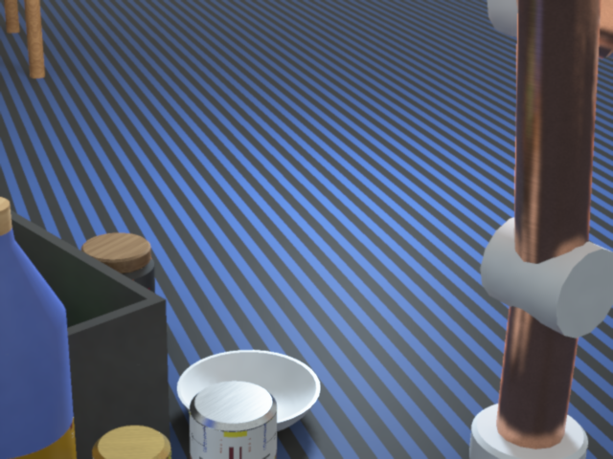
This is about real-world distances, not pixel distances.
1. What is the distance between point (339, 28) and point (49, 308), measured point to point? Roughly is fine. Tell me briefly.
Close to 1906mm.
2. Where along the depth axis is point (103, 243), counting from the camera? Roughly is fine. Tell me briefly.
Roughly 1002mm from the viewpoint.
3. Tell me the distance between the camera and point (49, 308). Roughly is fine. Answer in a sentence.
I'd estimate 681mm.
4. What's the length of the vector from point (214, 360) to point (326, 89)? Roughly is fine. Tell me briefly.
approx 1065mm
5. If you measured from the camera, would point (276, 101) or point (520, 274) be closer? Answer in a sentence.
Point (520, 274) sits closer.
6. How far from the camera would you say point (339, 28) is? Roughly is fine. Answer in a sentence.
It's 2500mm away.
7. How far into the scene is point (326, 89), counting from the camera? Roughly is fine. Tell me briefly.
2031mm or so.
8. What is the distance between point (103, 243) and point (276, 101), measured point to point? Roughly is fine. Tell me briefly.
Around 986mm, point to point.
